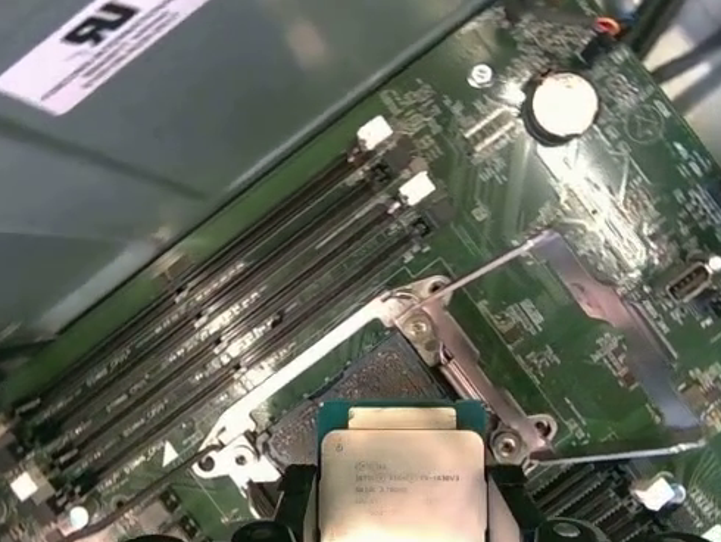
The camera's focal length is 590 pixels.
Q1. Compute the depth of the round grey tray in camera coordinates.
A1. not in view

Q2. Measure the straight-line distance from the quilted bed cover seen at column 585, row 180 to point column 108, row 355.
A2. not in this picture

